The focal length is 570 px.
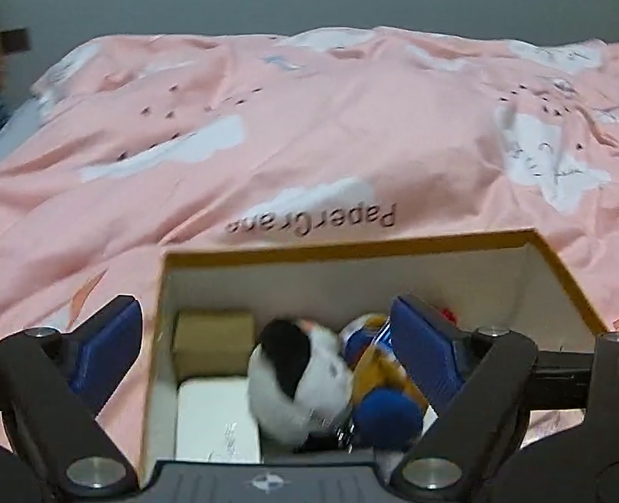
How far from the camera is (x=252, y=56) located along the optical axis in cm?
95.2

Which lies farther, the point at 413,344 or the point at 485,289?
the point at 485,289

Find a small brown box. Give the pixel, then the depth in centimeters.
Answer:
(213, 333), 41.9 centimeters

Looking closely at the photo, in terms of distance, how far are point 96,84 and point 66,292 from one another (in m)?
0.51

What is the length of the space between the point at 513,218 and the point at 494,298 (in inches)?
5.43

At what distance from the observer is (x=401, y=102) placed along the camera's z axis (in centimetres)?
64.6

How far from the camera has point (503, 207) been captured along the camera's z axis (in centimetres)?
58.1

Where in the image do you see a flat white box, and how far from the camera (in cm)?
(219,421), 39.1 cm

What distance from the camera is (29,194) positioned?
585 mm

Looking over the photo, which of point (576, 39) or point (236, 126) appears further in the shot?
point (576, 39)

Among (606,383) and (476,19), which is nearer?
(606,383)

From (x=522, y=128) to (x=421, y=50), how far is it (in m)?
0.34

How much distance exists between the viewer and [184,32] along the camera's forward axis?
6.195ft

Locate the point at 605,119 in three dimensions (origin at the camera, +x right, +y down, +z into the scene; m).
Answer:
(0.489, -0.200, 0.834)

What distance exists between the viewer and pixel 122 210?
553 millimetres

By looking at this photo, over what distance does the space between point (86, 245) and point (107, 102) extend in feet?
1.04

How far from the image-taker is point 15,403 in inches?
3.00

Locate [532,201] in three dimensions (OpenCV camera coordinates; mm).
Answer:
(248, -49, 603)

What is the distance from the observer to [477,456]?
0.07 meters
